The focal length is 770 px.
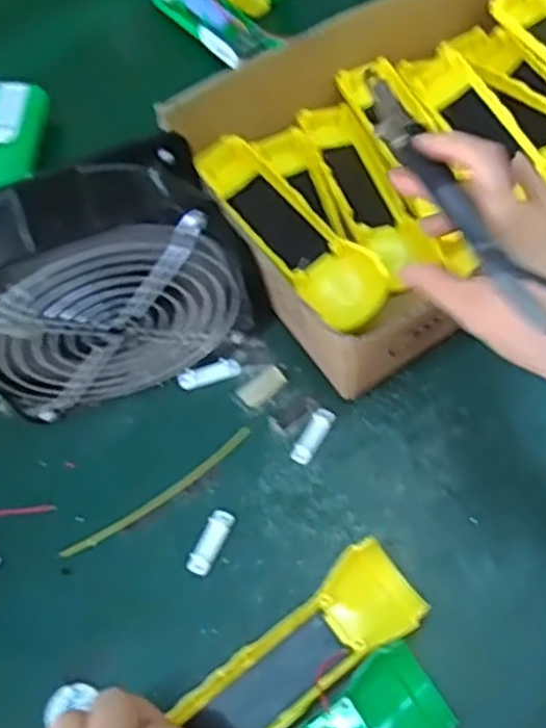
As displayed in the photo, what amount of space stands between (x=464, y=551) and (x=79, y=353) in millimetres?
246

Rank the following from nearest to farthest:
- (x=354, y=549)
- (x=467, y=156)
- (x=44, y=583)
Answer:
(x=467, y=156), (x=354, y=549), (x=44, y=583)

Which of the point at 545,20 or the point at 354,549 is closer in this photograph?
the point at 354,549

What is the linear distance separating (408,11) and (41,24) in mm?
720

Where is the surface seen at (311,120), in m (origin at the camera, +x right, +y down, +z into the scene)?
(0.030, -0.181, 0.574)

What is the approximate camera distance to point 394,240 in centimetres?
50.5

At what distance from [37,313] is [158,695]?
0.214 metres

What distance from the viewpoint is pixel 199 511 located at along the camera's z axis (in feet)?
1.549

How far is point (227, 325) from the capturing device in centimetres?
48.5

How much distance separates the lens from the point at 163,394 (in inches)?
20.12

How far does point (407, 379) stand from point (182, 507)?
15.9cm

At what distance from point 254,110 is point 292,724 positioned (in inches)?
16.21

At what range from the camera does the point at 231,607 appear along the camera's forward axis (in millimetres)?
447

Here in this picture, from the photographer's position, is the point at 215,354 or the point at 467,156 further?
the point at 215,354

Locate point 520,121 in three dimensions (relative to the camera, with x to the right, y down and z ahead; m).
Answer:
(0.174, -0.171, 0.521)

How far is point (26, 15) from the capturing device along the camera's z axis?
1112 millimetres

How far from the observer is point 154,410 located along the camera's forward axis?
506 millimetres

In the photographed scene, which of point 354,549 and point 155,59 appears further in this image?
point 155,59

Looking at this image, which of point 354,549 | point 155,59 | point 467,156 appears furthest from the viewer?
point 155,59

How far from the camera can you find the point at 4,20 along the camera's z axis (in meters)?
1.100

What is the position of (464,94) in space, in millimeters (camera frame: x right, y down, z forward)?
(140, -197, 547)

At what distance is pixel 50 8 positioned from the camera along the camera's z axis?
1.120 metres

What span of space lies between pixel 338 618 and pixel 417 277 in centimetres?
19.1
